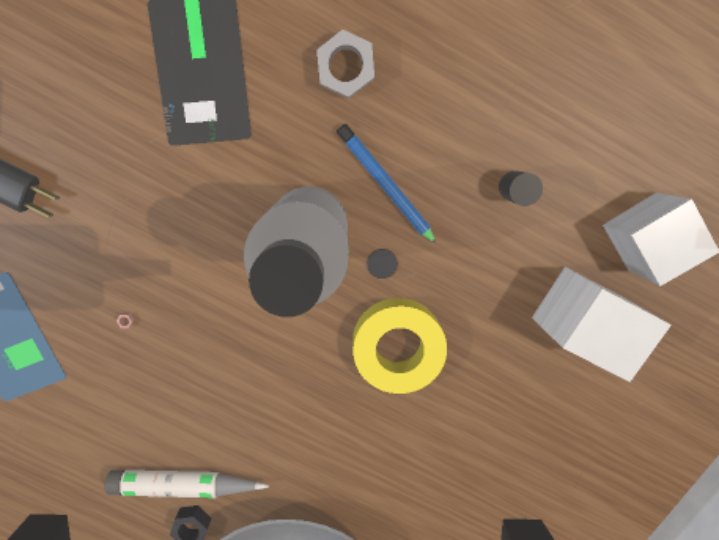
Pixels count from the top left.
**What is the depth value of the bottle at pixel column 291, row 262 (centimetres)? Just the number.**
21.5

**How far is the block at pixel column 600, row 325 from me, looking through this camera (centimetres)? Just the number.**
32.1

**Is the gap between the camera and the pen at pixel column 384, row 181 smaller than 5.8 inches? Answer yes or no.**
no

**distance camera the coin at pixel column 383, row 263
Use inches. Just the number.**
14.3

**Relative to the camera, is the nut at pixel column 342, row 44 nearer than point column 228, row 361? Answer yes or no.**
yes

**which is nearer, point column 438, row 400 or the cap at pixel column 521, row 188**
cap at pixel column 521, row 188

